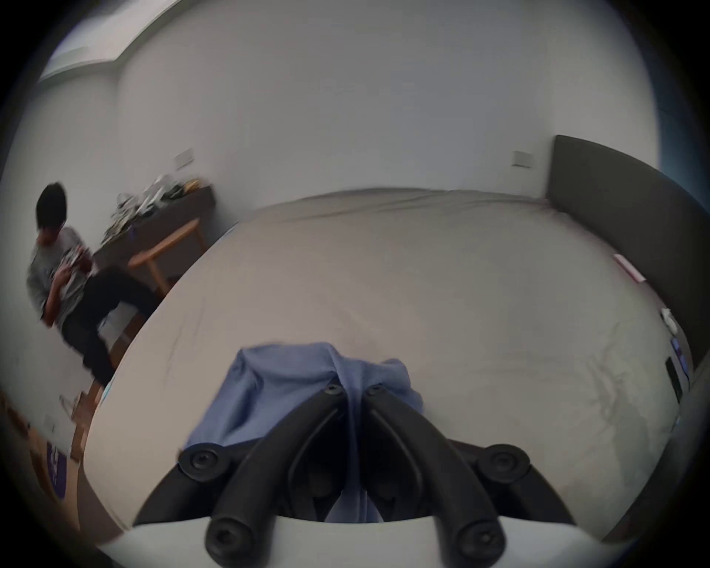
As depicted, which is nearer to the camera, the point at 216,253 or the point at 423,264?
the point at 423,264

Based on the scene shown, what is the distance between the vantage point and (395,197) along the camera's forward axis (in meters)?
0.968

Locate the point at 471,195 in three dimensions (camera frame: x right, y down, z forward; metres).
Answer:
(0.649, -0.504, 0.994)

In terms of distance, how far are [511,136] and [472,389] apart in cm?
142.2

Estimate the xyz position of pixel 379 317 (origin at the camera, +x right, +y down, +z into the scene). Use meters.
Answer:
(0.046, 0.062, 0.391)

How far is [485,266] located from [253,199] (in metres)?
1.270

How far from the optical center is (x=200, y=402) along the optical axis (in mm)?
263

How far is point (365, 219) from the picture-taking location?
0.785 m

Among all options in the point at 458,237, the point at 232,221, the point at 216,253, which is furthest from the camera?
the point at 232,221

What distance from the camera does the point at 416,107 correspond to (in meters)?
0.811

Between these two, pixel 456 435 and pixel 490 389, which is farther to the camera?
pixel 490 389

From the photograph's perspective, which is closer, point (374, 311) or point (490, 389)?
point (490, 389)

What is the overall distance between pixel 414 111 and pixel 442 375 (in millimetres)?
1195

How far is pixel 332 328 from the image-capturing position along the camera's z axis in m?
0.380

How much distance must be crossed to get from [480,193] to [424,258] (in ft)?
2.816

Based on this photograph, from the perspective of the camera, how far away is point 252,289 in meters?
0.505

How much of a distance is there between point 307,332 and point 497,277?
17.96 inches

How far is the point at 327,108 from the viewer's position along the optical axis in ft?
2.727

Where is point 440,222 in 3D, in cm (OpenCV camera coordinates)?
(31.6, -23.4, 71.8)

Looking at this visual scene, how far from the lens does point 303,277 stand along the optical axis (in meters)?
0.521

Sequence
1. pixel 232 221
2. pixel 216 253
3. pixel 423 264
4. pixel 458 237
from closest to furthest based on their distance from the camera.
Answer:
pixel 423 264 < pixel 458 237 < pixel 216 253 < pixel 232 221

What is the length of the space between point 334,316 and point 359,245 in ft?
0.941

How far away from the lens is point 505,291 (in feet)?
1.327
